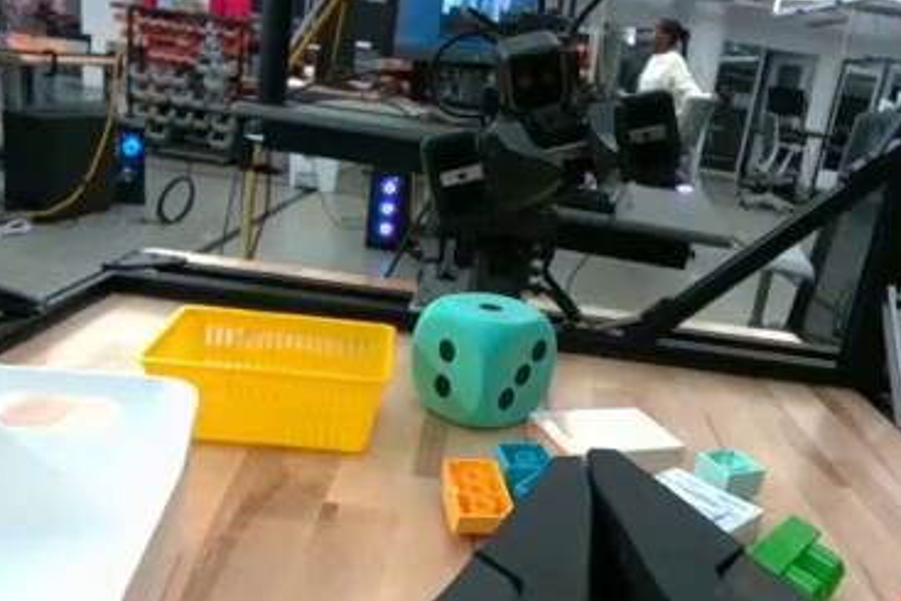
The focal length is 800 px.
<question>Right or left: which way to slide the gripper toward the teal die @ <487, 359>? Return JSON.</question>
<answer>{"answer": "left"}</answer>
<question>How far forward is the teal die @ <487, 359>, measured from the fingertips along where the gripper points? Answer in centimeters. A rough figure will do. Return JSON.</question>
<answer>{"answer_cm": 42}</answer>
